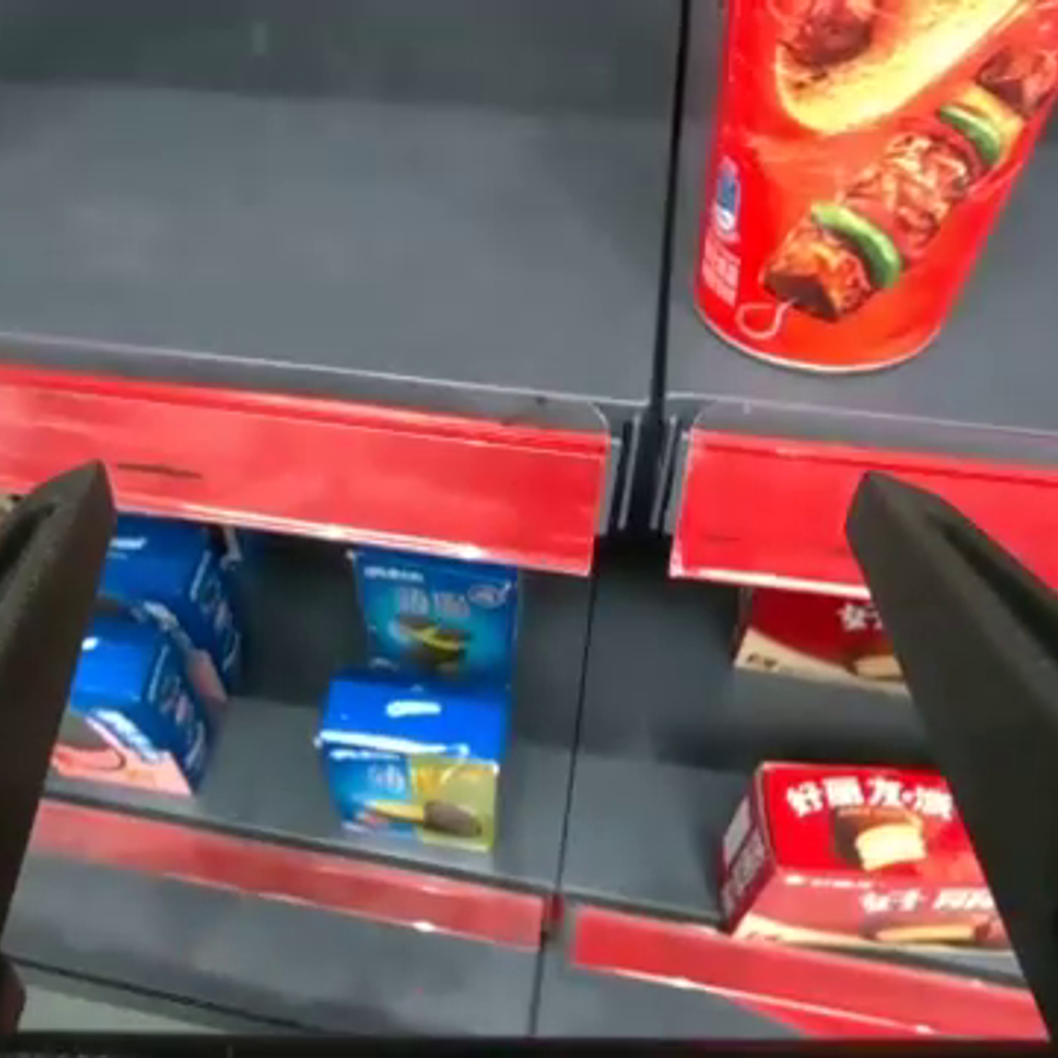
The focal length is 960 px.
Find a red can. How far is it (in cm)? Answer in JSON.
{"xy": [865, 177], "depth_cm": 20.5}
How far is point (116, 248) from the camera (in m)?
0.298
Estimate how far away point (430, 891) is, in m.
0.548
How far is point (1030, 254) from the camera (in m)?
0.271
